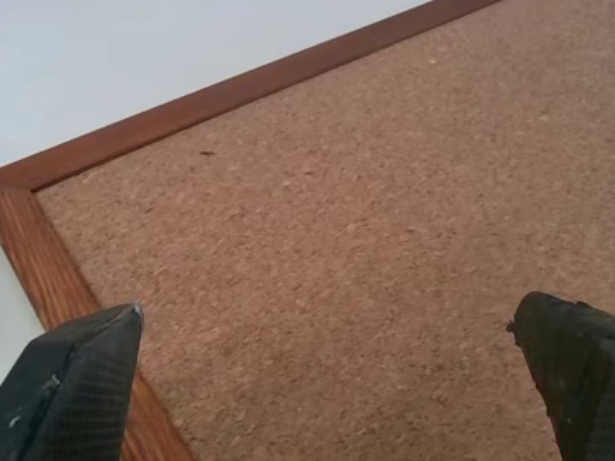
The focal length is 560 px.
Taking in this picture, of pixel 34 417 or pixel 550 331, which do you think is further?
pixel 550 331

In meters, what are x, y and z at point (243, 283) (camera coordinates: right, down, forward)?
(-0.021, 0.018, 0.184)

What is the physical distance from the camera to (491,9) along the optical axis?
313 millimetres

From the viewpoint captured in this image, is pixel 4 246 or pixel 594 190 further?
pixel 594 190

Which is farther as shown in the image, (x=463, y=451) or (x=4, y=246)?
(x=4, y=246)

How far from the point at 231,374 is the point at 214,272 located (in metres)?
0.038

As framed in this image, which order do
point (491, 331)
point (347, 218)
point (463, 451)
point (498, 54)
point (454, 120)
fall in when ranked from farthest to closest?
point (498, 54)
point (454, 120)
point (347, 218)
point (491, 331)
point (463, 451)

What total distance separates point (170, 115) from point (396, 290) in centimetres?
12.3

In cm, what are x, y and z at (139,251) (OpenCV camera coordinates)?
(-5.8, 0.7, 19.1)

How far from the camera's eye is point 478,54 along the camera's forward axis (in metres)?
0.283

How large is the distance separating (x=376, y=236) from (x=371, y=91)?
8.7 centimetres

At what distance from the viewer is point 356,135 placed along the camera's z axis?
9.35 inches

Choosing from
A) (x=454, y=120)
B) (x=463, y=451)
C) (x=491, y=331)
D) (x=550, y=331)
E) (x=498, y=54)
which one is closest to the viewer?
(x=550, y=331)

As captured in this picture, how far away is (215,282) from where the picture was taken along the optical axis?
0.184 metres

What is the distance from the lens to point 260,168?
0.725 ft

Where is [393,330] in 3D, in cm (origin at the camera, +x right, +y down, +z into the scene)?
(2.7, 3.2, 17.5)

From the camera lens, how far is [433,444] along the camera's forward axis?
5.96 inches

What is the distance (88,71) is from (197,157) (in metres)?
0.088

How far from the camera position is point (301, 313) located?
178mm

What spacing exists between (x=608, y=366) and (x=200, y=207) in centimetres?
15.6

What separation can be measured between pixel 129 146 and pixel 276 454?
13.8 centimetres

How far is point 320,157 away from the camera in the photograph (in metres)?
0.227

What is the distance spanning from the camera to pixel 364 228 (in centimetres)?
20.3
